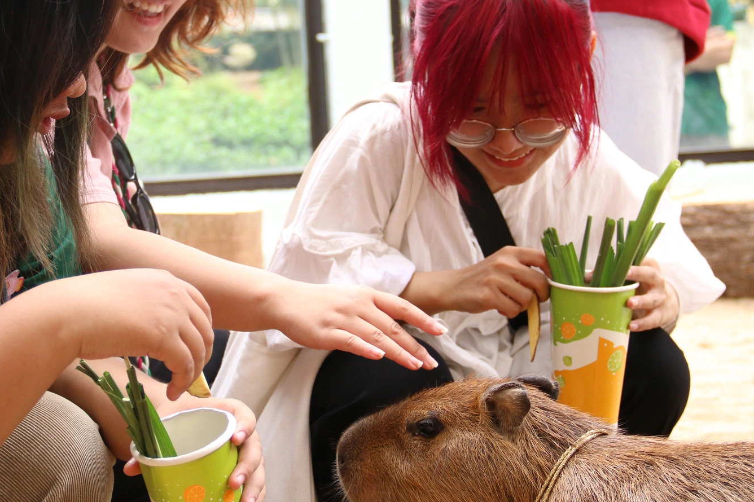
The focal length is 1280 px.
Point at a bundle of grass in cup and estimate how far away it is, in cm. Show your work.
Pixel: (611, 244)
Edges: (555, 281), (679, 166)
Span in pixels = √((679 − 555)² + (281 − 166)²) = 169 px
Physical span ≈ 17.4 cm
Depth = focal length × physical span / span in pixels = 1280 × 17.4 / 169 = 131.8 cm
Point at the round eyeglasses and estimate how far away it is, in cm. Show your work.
Pixel: (520, 130)
Edges: (445, 137), (566, 131)
Span in pixels = √((566 − 445)² + (137 − 131)²) = 121 px
Physical span ≈ 12.9 cm
Depth = focal length × physical span / span in pixels = 1280 × 12.9 / 121 = 136.5 cm
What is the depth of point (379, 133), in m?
1.469
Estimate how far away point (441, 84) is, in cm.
136.7
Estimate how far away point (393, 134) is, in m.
1.470
